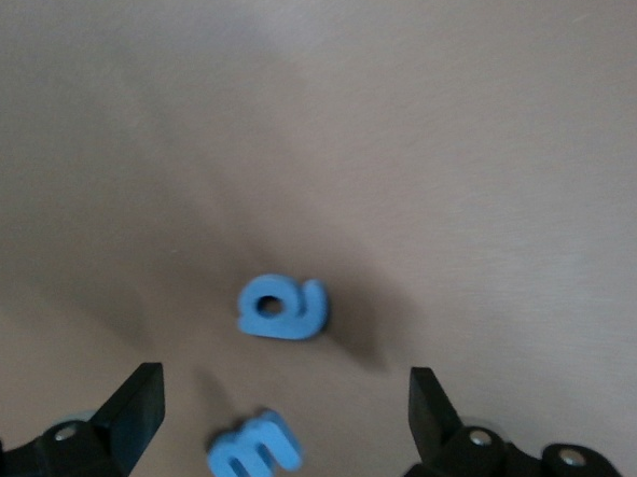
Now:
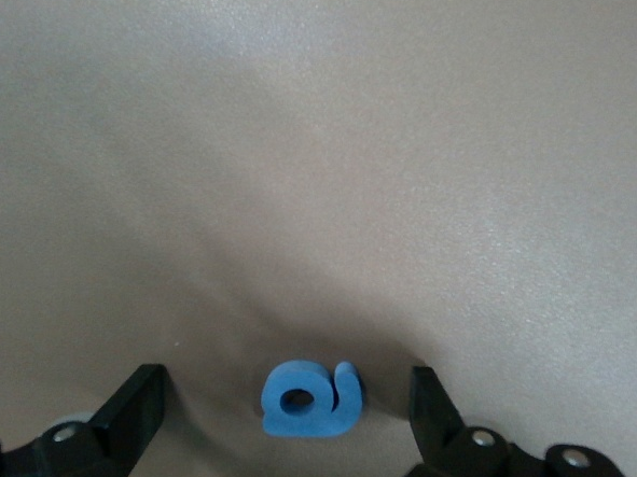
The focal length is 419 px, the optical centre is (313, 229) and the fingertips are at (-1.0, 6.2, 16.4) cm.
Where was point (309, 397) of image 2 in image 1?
[279, 304]
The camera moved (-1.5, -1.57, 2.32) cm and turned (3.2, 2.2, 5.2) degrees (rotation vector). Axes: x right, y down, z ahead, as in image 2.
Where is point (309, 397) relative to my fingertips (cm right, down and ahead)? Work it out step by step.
In image 1: (279, 304)
Lens distortion: small
With the camera's turn undone = (279, 304) rotated by (-3.2, -2.2, -5.2) degrees = (270, 332)
Disparity in y = 332 - 397 = -65 px
Pixels from centre = 332 - 229 = 103 px
Depth = (focal length * move down - pixels from centre * move ahead) / disparity = (419 * (-1.57) - 103 * 2.32) / (-65) = (-657.83 - 238.96) / (-65) = -896.79 / (-65) = 13.8 cm
Right of the camera = (x - centre x) * depth / focal length = (309 - 313) * 13.8 / 419 = -0.1 cm
Down from the camera = (y - centre y) * depth / focal length = (397 - 229) * 13.8 / 419 = 5.5 cm
From the fingertips = (right, down, depth) - fingertips = (-0.1, 5.5, 13.8) - (-1.0, 6.2, 16.4) = (0.9, -0.7, -2.6) cm
Would closing now pinch that exact spot? maybe
